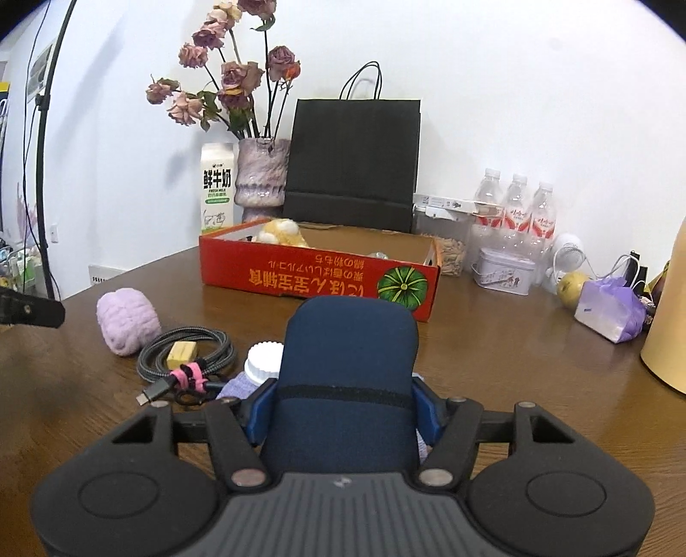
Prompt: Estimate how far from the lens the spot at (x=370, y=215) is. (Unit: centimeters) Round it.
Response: Depth: 56 centimeters.

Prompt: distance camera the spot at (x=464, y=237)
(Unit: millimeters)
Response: Depth: 546 millimeters.

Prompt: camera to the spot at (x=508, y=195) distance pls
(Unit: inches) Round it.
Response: 23 inches, roughly.

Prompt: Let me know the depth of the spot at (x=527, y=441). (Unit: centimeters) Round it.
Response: It's 6 centimeters away.

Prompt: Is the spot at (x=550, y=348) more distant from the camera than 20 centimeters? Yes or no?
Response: Yes

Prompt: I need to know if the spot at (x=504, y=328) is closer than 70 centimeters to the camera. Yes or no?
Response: Yes

